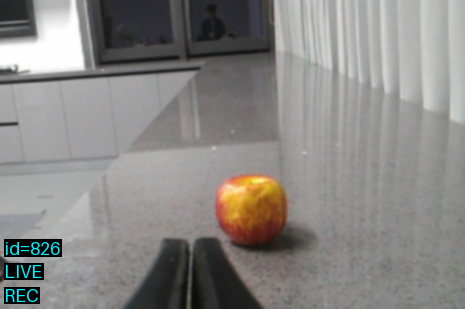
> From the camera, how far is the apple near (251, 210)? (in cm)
roughly 46.6 cm
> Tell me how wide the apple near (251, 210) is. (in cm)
roughly 6.9 cm
